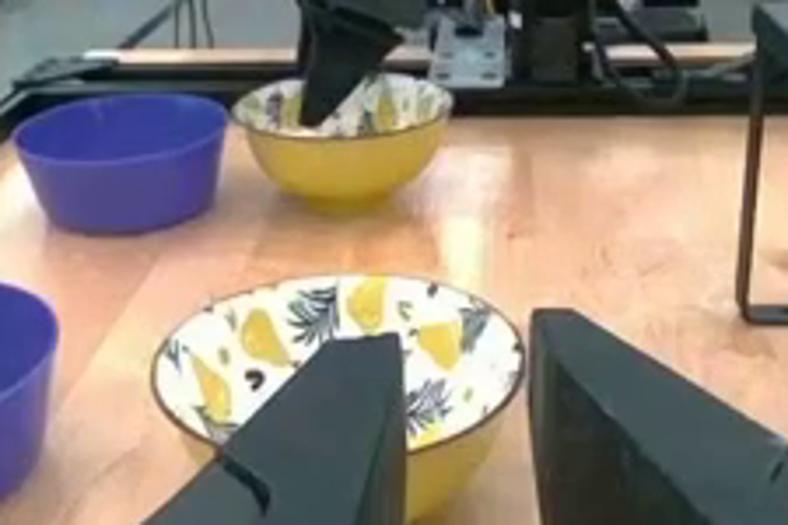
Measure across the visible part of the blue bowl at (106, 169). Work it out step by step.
True size ≈ 10.4 cm
Opposite edges: (22, 164), (218, 164)
Apparent size = 218 - 22 = 196 px
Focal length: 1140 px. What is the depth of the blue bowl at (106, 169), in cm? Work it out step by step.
Distance = focal length * true size / apparent size = 1140 * 10.4 / 196 = 60.5 cm
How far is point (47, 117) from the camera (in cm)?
66.6
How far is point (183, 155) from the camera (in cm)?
60.3
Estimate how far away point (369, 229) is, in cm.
60.7
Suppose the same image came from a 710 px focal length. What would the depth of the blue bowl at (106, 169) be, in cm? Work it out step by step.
Distance = focal length * true size / apparent size = 710 * 10.4 / 196 = 37.7 cm
